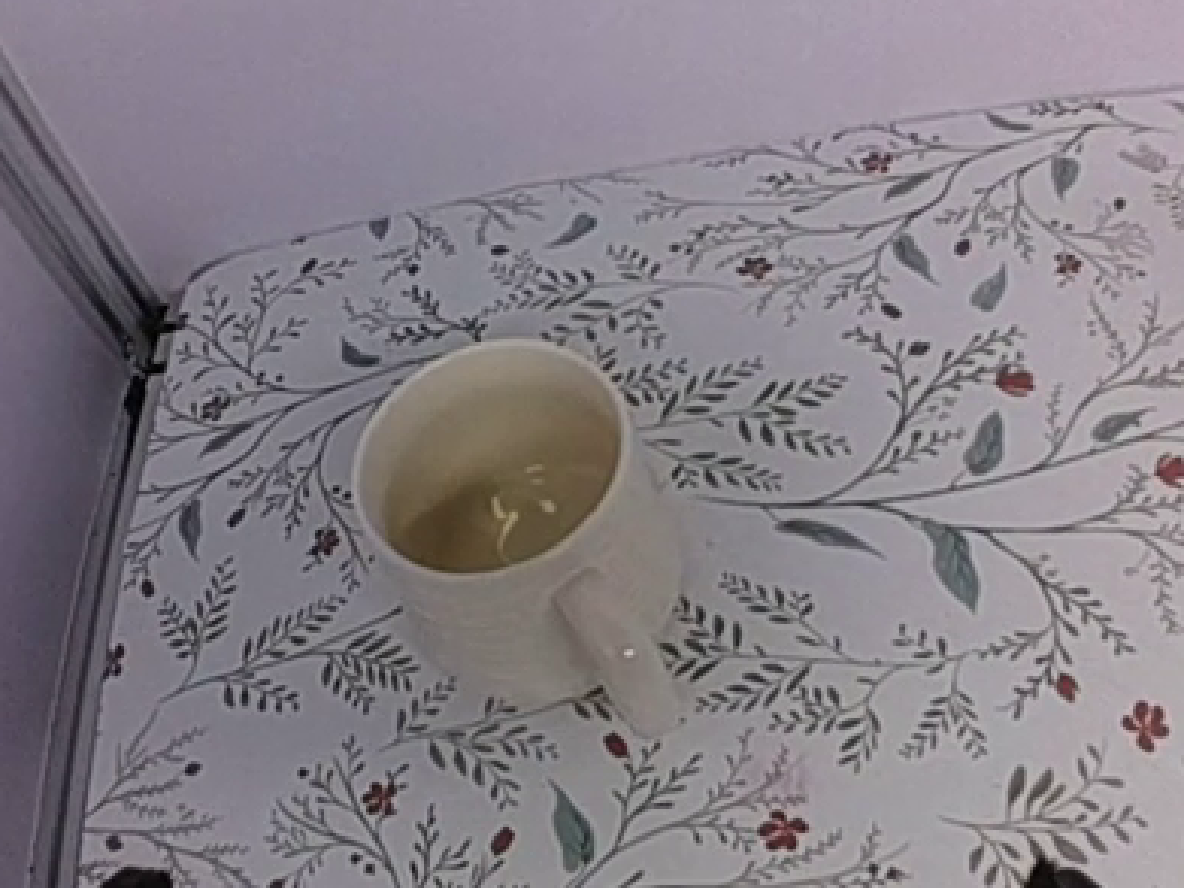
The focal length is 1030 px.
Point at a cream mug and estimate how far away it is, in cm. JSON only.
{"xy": [504, 489], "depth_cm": 38.0}
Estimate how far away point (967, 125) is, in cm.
48.9
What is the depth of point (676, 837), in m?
0.31
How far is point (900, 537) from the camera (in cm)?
36.4
